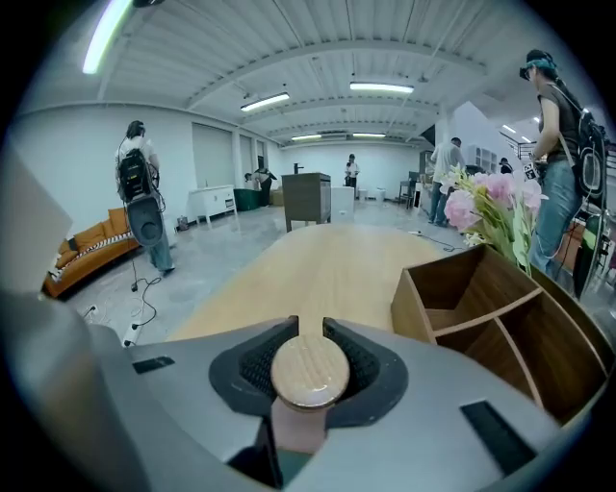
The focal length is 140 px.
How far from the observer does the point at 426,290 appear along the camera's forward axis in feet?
0.558

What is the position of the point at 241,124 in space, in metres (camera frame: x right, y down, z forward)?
(-2.201, -3.817, 3.470)

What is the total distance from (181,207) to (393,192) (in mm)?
7022

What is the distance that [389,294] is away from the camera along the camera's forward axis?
0.711 ft

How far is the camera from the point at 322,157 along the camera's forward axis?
519.8 cm

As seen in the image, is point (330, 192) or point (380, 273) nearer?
point (380, 273)

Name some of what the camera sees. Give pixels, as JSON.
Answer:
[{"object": "container", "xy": [311, 370]}]

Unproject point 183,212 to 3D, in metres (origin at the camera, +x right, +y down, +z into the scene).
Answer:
(-2.931, -0.771, 2.639)

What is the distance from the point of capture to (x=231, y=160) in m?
3.974

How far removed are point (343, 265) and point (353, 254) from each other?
0.065 meters

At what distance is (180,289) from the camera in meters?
0.878

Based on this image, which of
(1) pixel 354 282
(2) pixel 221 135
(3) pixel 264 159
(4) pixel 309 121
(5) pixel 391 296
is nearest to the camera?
(5) pixel 391 296

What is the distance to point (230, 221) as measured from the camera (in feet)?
9.753

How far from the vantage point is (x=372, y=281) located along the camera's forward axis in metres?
0.255

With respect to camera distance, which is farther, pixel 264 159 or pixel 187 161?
pixel 264 159

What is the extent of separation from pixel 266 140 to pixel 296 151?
4.287ft

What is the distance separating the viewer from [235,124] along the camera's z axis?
10.950 ft

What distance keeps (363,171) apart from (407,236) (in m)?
5.950
